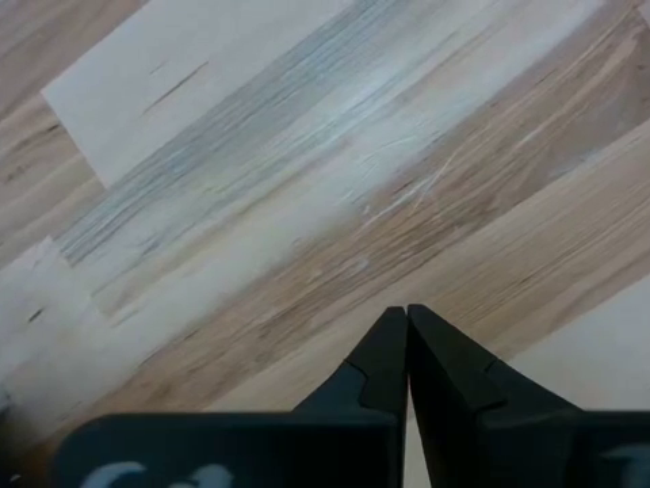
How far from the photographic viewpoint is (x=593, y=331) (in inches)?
5.59

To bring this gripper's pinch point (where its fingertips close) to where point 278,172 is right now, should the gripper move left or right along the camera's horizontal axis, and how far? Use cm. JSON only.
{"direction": "left", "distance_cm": 3.6}

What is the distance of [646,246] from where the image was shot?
0.449 feet

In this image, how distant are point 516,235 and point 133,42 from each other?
5.98 inches

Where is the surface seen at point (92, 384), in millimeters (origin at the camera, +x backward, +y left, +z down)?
(-178, 90, 55)

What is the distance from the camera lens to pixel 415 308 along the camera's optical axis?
0.340 feet

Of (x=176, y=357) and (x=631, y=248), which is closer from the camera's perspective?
(x=631, y=248)

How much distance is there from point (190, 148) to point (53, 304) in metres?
0.082

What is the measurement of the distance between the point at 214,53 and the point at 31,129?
0.076 m

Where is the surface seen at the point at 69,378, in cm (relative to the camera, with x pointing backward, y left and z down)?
(-18.0, 10.0, 5.3)

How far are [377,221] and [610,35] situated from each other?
0.097m

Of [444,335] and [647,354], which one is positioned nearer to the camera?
[444,335]

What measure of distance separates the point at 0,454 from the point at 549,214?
0.232 metres

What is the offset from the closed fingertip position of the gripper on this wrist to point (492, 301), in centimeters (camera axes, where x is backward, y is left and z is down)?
(-4.0, -3.8, 0.0)

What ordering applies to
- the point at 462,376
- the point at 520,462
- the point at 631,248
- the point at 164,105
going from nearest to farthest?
the point at 520,462
the point at 462,376
the point at 631,248
the point at 164,105

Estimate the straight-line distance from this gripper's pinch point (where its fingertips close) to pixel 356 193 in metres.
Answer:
0.060

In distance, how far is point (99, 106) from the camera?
16.8 cm

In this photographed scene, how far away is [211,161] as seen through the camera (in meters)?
0.162

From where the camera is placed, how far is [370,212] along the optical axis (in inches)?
6.02

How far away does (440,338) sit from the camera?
83 millimetres

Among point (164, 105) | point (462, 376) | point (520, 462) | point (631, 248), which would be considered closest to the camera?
point (520, 462)

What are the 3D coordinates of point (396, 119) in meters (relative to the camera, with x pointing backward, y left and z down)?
(-0.149, -0.025, -0.042)

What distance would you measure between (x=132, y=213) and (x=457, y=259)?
12.0cm

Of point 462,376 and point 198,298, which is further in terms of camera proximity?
point 198,298

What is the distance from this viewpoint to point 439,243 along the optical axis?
14.9cm

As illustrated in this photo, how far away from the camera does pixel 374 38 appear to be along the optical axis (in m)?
0.148

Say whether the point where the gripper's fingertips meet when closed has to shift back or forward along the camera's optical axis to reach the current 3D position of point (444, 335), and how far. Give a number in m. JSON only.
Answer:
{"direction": "back", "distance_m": 0.024}
